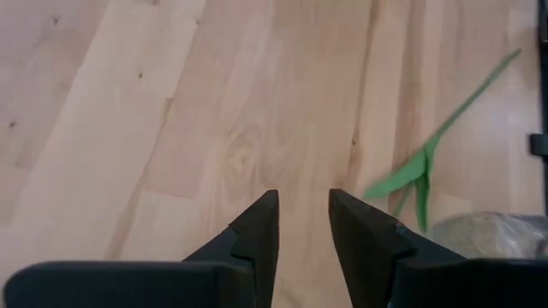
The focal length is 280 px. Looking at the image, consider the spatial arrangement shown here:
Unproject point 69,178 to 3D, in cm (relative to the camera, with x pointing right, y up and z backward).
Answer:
(-19.0, -2.0, -25.2)

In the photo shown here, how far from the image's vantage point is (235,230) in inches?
2.79

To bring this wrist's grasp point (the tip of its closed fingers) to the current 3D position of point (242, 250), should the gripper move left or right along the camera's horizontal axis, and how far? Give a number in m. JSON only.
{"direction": "left", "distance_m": 0.018}

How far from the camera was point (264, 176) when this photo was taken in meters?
0.278

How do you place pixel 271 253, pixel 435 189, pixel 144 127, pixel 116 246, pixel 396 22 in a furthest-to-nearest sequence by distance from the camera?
pixel 396 22, pixel 435 189, pixel 144 127, pixel 116 246, pixel 271 253

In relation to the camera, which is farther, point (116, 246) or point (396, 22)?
point (396, 22)

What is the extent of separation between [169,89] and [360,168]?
0.215m

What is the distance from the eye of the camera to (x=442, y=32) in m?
0.350

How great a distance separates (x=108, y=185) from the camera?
0.256m

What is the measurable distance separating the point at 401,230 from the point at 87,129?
29.0 cm

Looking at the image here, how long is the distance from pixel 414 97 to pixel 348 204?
0.285 meters

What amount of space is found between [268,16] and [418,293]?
0.329 m

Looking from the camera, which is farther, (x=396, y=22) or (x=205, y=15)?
(x=396, y=22)

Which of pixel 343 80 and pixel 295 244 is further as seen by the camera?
pixel 343 80

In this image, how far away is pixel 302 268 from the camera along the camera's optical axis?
0.868 ft

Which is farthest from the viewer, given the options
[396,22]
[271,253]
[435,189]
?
[396,22]

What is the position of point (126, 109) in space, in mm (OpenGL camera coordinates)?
(-148, 47, -273)

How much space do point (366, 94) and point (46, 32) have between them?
0.341 meters

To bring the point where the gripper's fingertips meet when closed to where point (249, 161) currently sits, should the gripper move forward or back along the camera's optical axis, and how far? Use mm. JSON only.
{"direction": "forward", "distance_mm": 170}

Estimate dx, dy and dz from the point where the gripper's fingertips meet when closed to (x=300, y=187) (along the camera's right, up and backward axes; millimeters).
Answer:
(15, -12, -172)

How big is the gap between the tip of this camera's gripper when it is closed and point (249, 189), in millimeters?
168

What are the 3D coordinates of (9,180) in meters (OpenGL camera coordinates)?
(-0.237, -0.021, -0.245)

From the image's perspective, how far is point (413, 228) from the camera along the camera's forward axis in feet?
0.947

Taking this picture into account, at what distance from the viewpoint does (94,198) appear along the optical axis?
0.252m

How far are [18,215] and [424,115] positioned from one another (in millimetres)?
417

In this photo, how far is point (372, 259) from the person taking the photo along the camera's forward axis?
0.067 meters

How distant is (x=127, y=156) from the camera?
10.37 inches
